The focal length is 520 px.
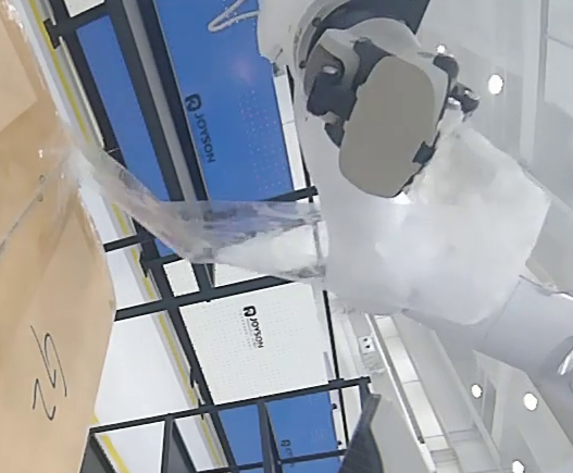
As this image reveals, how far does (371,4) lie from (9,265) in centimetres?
27.9

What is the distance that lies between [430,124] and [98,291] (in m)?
0.20

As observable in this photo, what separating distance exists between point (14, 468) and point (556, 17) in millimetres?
5583

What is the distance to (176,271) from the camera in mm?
3661

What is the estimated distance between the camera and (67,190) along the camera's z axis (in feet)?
1.03

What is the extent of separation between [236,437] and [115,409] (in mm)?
1285

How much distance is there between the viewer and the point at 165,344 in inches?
133.34

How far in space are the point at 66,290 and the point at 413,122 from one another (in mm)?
189

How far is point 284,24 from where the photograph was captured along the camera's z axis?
434mm

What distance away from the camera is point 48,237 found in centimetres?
26.6

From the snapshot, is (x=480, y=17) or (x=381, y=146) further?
(x=480, y=17)

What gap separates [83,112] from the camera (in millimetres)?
3053

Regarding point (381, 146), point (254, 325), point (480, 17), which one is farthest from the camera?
point (480, 17)

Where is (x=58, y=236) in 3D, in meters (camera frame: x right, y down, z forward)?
(-0.123, -0.005, 0.280)

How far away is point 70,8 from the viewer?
9.390 feet

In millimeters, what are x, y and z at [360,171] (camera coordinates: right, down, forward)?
(35, -31, 303)

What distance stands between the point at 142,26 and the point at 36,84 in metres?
0.84

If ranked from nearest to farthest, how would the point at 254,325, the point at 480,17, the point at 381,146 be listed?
the point at 381,146, the point at 254,325, the point at 480,17

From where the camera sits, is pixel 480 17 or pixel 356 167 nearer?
pixel 356 167

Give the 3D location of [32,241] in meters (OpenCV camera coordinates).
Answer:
(-0.120, -0.002, 0.241)

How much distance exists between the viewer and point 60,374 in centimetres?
23.5

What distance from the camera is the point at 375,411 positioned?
0.12 meters
